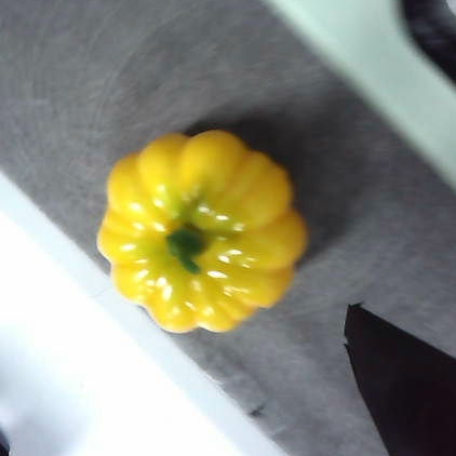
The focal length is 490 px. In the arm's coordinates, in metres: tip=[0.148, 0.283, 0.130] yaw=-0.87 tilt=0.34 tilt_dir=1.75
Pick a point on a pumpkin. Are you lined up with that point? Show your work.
Pumpkin: pixel (202, 232)
Spot straight below the gripper: (212, 256)
Error right in the picture ~ -0.004 m
Error up in the picture ~ 0.009 m
Picture right, in the arm's axes = (cos(yaw), sin(yaw)) = (cos(-0.87), sin(-0.87)) = (0.645, -0.764)
Picture up, in the arm's axes = (-sin(yaw), cos(yaw)) = (0.764, 0.645)
Move = error right * picture right + error up * picture up = -0.004 * (0.645, -0.764) + 0.009 * (0.764, 0.645) = (0.004, 0.009) m
Goal = tip + move = (0.148, 0.283) + (0.004, 0.009) = (0.152, 0.292) m
Distance to move = sqrt(0.004**2 + 0.009**2) = 0.010 m
Lined up (within 0.02 m)? 0.010 < 0.02, so yes
